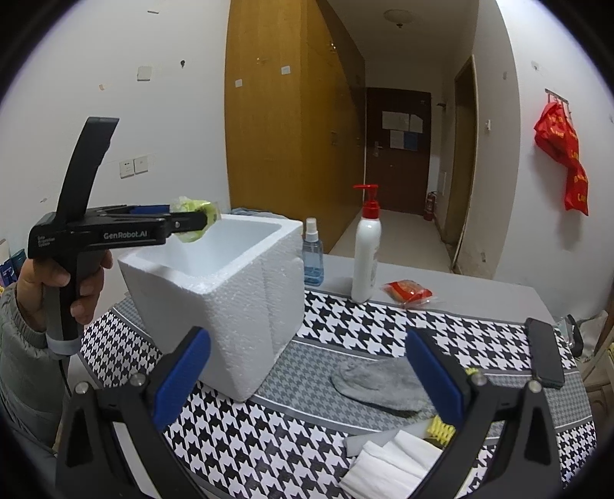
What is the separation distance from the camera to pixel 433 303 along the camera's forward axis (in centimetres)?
38.9

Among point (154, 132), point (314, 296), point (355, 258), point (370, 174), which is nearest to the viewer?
point (355, 258)

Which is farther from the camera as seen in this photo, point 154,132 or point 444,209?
point 444,209

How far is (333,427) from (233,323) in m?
0.157

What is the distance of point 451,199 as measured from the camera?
2302 mm

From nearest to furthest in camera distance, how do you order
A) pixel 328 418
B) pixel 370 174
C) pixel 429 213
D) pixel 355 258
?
pixel 328 418 → pixel 355 258 → pixel 429 213 → pixel 370 174

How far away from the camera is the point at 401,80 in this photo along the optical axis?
2.642 metres

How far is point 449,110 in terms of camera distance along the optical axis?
215.3 cm

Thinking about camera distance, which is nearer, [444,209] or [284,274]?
[284,274]

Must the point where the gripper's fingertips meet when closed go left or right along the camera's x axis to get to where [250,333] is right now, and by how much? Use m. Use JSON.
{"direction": "left", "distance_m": 0.056}

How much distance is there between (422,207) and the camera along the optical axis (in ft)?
11.381

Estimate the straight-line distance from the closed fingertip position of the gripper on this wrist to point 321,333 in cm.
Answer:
22.6

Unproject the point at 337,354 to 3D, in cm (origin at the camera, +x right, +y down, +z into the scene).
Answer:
(4.2, 12.8, 30.5)

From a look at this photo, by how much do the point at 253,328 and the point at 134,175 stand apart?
1.177 meters

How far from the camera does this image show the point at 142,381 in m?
0.060

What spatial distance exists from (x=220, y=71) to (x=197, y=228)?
5.579 ft

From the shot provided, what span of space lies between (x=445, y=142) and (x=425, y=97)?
901mm

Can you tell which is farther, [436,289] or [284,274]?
[436,289]

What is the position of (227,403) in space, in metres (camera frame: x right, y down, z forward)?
(-0.095, 0.169, 0.231)

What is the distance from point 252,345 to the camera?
223 millimetres

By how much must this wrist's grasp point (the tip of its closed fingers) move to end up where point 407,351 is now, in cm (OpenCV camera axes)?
(4.9, 0.8, -2.5)

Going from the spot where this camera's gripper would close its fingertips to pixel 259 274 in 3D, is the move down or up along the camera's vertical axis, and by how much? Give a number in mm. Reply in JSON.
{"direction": "up", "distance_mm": 24}

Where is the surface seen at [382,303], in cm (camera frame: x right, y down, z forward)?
(13.2, 7.6, 40.0)

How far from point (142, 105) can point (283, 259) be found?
1266mm

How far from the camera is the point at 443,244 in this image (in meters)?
2.518

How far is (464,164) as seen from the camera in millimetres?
2027
